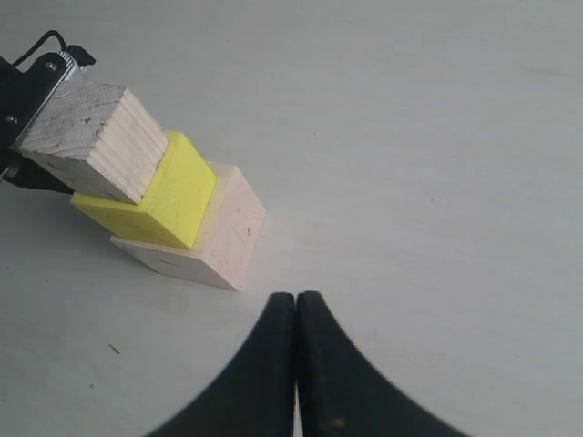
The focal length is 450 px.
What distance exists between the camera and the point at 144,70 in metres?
0.559

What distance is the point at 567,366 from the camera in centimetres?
30.3

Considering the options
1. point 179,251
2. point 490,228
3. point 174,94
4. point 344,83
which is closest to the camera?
point 179,251

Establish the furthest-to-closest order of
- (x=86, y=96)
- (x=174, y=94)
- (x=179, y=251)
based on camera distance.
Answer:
(x=174, y=94)
(x=179, y=251)
(x=86, y=96)

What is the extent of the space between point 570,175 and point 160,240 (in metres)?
0.323

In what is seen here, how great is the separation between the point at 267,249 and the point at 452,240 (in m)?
0.155

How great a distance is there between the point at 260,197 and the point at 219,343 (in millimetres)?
137

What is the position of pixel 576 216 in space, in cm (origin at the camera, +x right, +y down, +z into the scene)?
(21.9, 1.2, 34.7)

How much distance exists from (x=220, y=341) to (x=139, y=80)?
1.127ft

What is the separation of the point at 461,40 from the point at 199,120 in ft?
0.932

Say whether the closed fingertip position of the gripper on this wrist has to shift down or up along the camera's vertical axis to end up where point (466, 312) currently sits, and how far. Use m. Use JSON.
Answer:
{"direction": "down", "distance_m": 0.050}

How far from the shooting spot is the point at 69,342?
40.7cm

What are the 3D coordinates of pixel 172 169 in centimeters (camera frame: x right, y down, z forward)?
(-7.5, -1.9, 28.7)

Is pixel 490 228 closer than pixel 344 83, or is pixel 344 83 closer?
pixel 490 228

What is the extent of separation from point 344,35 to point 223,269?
301 millimetres

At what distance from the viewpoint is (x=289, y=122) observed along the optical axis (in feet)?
1.517

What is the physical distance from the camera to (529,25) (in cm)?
44.4

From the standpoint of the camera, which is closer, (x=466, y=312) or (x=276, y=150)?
(x=466, y=312)

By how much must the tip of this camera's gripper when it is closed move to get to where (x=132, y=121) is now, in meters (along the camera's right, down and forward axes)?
(-0.091, -0.078, 0.135)

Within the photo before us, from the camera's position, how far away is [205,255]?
0.323m

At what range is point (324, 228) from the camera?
0.395m

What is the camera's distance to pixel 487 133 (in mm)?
400

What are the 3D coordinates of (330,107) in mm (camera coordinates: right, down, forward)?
(41, -94, 458)

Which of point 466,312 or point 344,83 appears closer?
point 466,312

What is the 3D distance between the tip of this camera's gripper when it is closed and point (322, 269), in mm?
261

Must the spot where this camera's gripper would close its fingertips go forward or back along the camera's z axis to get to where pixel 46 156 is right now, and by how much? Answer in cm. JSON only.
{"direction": "forward", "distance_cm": 12.3}

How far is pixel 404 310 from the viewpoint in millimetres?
346
